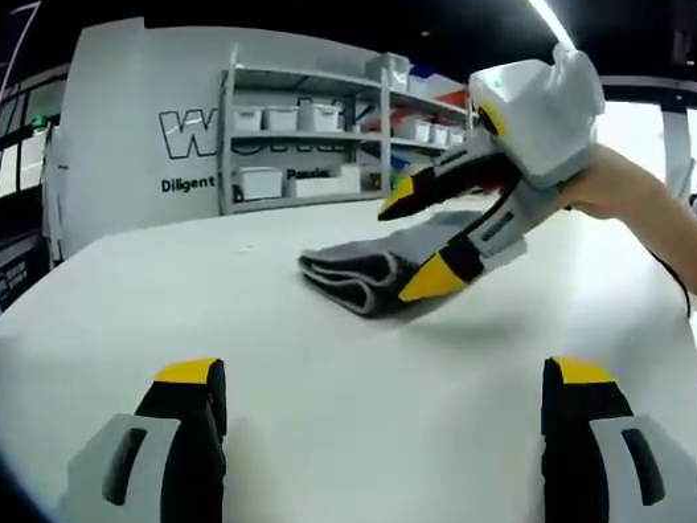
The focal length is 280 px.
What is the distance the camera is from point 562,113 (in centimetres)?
10.2

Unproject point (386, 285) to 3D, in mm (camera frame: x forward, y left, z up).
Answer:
(226, -31, -19)

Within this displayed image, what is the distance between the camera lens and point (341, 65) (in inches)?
109.01

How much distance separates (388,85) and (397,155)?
1.20 meters

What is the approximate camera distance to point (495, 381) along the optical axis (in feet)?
0.46

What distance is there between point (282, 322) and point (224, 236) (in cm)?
45.8

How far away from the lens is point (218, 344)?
195mm

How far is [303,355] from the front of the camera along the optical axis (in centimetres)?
18.5

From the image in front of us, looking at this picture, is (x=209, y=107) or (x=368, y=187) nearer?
(x=209, y=107)

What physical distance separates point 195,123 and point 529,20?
148.37 inches

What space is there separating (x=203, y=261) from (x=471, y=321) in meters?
0.40

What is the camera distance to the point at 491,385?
13.6 centimetres

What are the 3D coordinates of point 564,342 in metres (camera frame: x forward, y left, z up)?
(0.157, -0.157, -0.065)

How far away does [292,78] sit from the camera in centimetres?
212.8

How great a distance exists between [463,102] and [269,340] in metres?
5.20

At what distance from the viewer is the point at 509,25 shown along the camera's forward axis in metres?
1.97

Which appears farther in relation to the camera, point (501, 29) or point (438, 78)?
point (438, 78)

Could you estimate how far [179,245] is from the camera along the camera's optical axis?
1.761 ft

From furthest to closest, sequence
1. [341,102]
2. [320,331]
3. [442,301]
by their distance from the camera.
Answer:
[341,102] > [442,301] > [320,331]

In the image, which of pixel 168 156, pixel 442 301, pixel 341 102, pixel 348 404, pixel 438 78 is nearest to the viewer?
pixel 348 404

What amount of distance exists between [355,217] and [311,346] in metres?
0.66

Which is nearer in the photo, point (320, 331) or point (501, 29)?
point (320, 331)

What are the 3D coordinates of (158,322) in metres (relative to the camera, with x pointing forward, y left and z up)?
(0.221, 0.185, -0.061)
